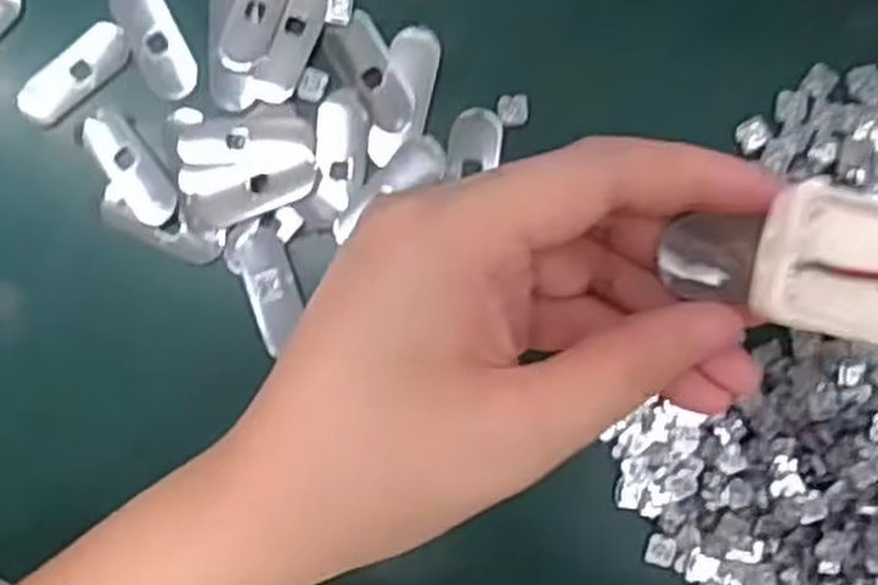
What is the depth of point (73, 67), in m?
0.352
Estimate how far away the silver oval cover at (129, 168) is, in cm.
35.2
